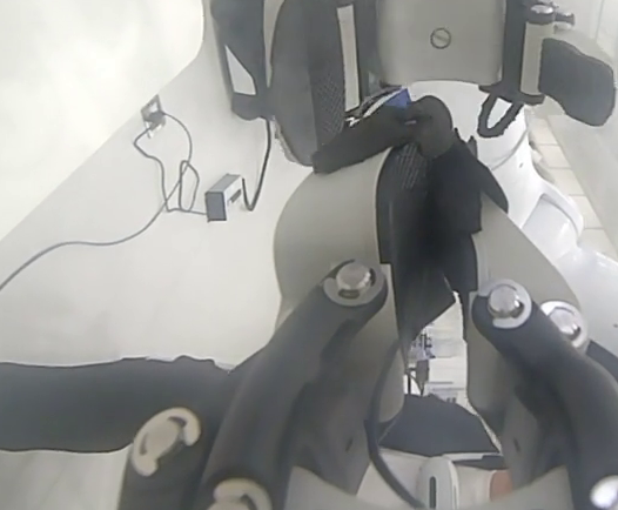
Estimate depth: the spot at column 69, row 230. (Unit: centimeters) 156.6 centimeters.
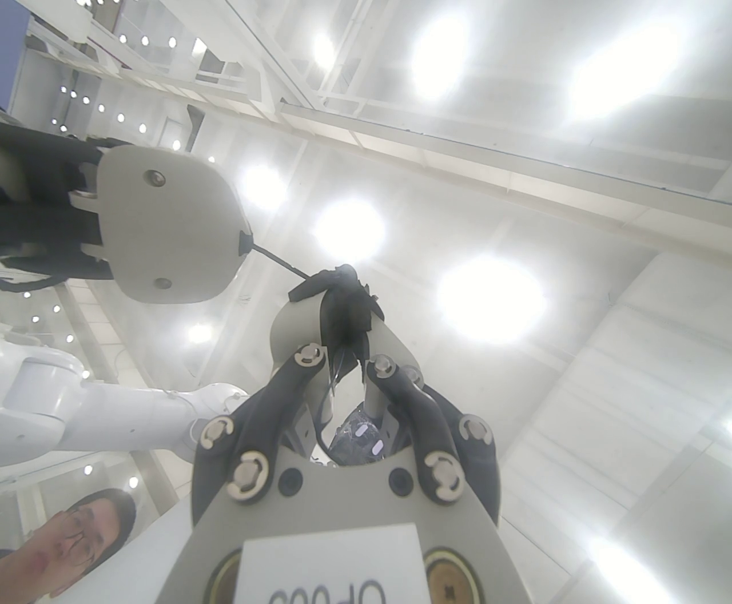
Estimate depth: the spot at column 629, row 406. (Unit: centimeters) 420.7 centimeters.
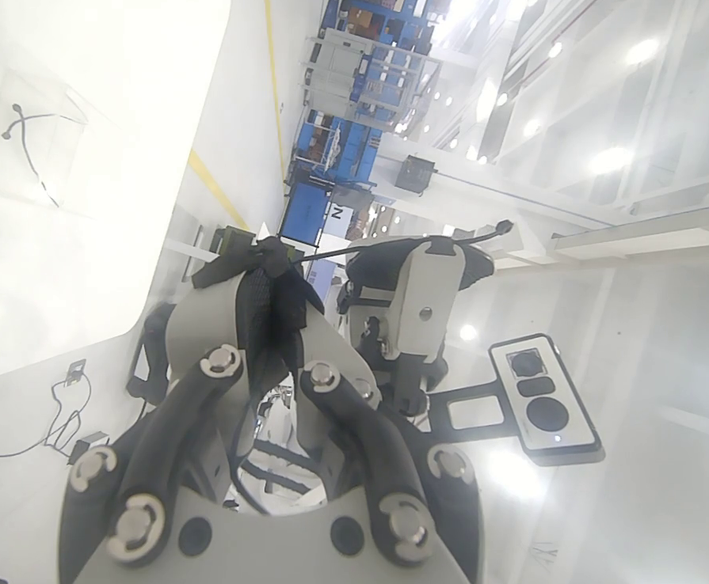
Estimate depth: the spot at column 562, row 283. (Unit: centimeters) 532.9 centimeters.
